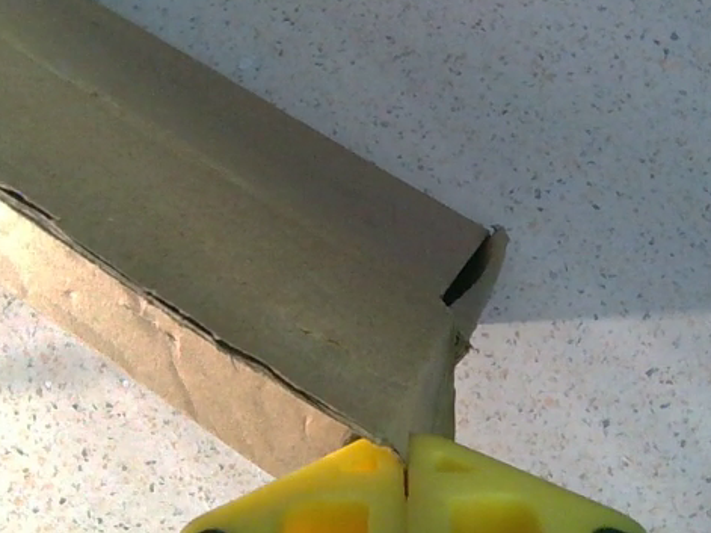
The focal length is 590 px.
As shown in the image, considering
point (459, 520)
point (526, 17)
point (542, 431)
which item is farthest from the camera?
point (526, 17)

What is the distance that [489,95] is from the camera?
290 millimetres

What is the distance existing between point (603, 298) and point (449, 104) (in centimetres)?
12.1

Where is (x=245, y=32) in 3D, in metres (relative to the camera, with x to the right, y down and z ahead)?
(-0.058, -0.125, 0.315)

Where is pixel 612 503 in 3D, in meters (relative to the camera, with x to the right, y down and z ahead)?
(0.116, 0.107, 0.261)

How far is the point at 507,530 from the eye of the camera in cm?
7.3

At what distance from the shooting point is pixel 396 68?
29.9 cm

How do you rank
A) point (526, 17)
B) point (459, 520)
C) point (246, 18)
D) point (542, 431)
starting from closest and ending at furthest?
point (459, 520) → point (542, 431) → point (526, 17) → point (246, 18)

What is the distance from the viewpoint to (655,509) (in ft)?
0.85

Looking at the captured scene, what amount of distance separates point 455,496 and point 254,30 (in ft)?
0.97

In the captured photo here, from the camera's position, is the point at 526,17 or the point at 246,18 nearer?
the point at 526,17

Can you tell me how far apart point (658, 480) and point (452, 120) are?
0.20 m

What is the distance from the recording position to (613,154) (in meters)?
0.28

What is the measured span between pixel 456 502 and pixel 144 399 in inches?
10.30

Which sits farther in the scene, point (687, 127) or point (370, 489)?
point (687, 127)

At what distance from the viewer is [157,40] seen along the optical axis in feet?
1.05

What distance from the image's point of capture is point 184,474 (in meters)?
0.29

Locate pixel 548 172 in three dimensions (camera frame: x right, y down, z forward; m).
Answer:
(0.094, -0.046, 0.281)

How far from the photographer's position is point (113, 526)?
298mm

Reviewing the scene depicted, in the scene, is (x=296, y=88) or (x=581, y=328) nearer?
(x=581, y=328)

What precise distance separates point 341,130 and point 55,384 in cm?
19.4

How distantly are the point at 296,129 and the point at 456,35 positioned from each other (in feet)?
0.31

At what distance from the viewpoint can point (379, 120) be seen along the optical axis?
29.8 centimetres
